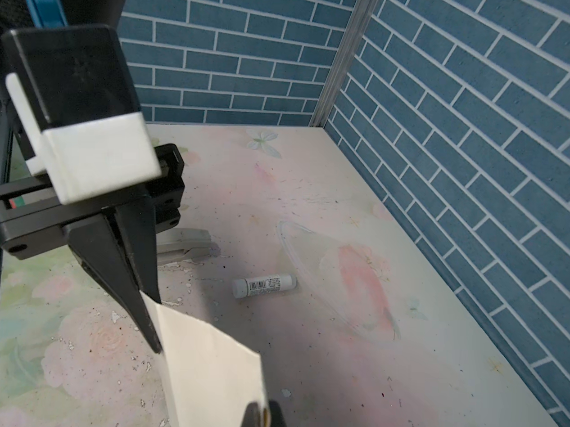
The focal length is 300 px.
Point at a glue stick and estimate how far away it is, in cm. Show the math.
Position in the image: (264, 284)
Edges: (232, 289), (297, 280)
Size in pixels = √((297 - 232)² + (289 - 280)²) = 66 px
Real size ≈ 10.4 cm
Distance from the camera = focal length · real size / size in pixels = 300 · 10.4 / 66 = 47.3 cm
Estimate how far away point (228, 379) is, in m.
0.106
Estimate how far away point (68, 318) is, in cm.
37.6
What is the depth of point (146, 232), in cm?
17.0
